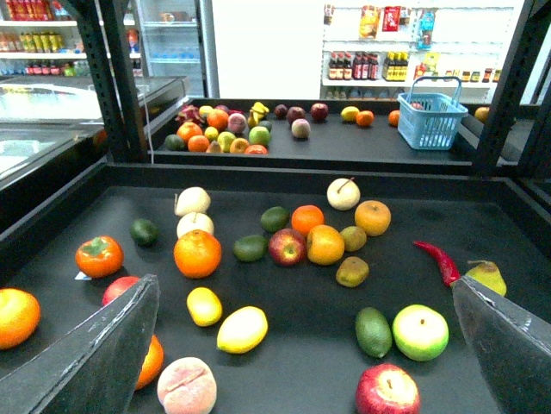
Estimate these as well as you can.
Ignoring sideways offset, the red apple @ 387,390 is ahead of the fingertips along the tool axis by 197 millimeters.
The up/down move of the end effector in its own frame that lines it up with the red apple @ 387,390 is 362 millimeters down.
Measured against the claw, the red apple @ 387,390 lies right.
